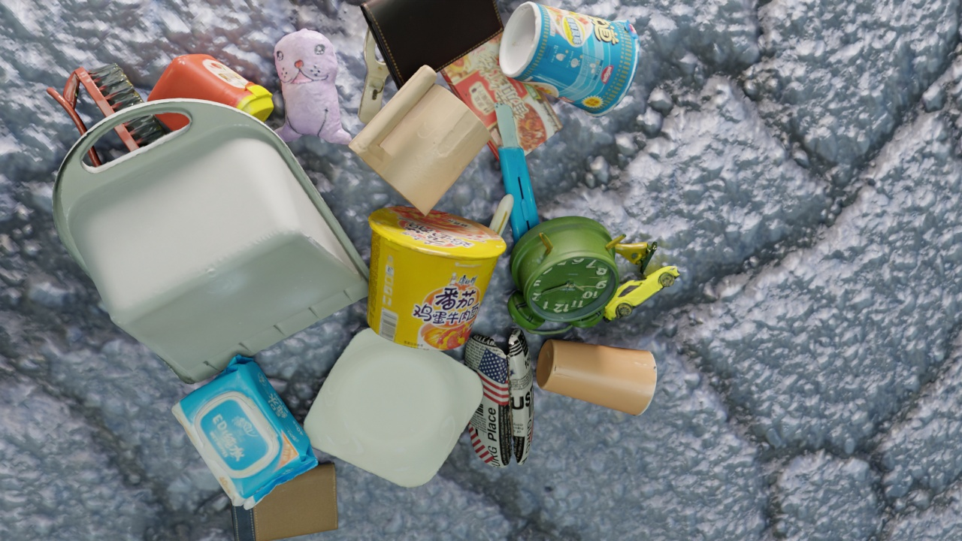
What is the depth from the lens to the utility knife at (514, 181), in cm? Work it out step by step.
Edge pixels: (501, 103), (526, 232)
True size across the view ≈ 13.8 cm
Size in the image = sqrt((526 - 501)^2 + (232 - 103)^2) = 131 px
Focal length ≈ 690 px
Depth = focal length * true size / size in the image = 690 * 13.8 / 131 = 72.7 cm
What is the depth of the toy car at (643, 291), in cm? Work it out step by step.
Edge pixels: (603, 316), (676, 266)
True size across the view ≈ 10.2 cm
Size in the image = sqrt((676 - 603)^2 + (316 - 266)^2) = 88 px
Depth = focal length * true size / size in the image = 690 * 10.2 / 88 = 80.0 cm
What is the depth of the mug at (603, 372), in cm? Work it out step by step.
Edge pixels: (535, 370), (655, 385)
True size across the view ≈ 14.1 cm
Size in the image = sqrt((655 - 535)^2 + (385 - 370)^2) = 121 px
Depth = focal length * true size / size in the image = 690 * 14.1 / 121 = 80.4 cm
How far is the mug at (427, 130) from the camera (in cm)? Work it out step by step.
Edge pixels: (460, 100), (385, 181)
True size across the view ≈ 10.7 cm
Size in the image = sqrt((460 - 385)^2 + (181 - 100)^2) = 110 px
Depth = focal length * true size / size in the image = 690 * 10.7 / 110 = 67.1 cm
